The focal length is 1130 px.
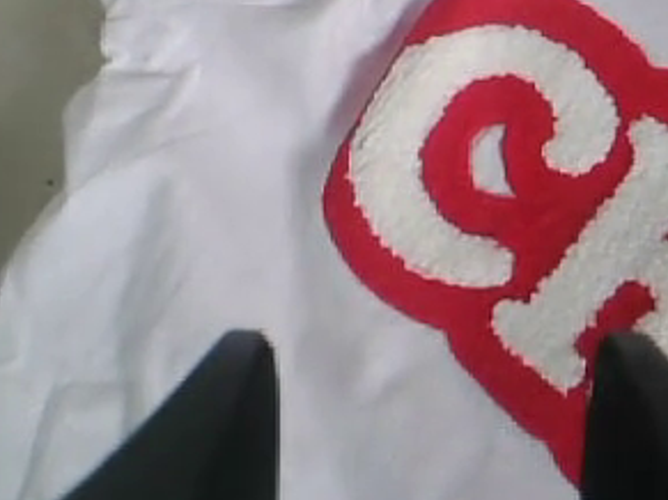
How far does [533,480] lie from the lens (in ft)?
0.842

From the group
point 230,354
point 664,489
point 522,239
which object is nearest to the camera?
point 664,489

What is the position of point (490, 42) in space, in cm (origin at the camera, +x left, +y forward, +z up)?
(-3.9, 27.6, 5.2)

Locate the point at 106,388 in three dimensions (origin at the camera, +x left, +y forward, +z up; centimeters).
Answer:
(5.7, 30.3, -3.4)

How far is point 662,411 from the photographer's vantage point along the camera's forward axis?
0.320 ft

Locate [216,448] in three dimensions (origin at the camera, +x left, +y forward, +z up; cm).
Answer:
(0.9, 9.3, -1.5)

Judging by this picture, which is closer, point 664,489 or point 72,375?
point 664,489

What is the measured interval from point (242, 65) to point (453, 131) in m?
0.060

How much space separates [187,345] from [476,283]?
0.251 feet

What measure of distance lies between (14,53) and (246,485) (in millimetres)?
296

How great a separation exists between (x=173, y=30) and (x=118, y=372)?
0.089 metres

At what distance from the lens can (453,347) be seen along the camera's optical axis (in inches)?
10.65

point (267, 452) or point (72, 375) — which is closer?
point (267, 452)

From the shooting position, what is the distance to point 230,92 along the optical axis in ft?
0.979

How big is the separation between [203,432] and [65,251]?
0.216 m

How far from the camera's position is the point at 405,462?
0.271 meters

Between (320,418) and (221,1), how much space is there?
0.110 metres

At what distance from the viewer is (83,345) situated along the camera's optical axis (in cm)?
30.5

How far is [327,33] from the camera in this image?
0.289 meters

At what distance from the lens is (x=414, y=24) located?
0.934ft

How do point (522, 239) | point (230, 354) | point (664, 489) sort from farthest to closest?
point (522, 239), point (230, 354), point (664, 489)

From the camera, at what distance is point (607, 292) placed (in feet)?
0.836

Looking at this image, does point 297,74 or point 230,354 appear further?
point 297,74
